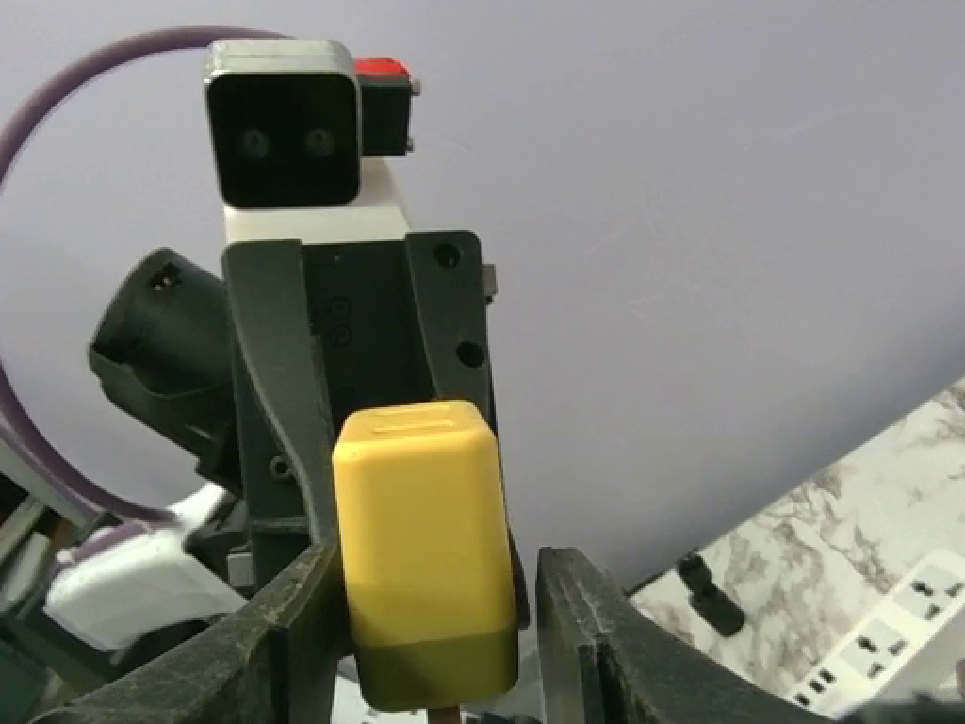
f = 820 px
The gap between the jaw tips and the yellow plug @ x=423, y=517 is about 2.7 centimeters.
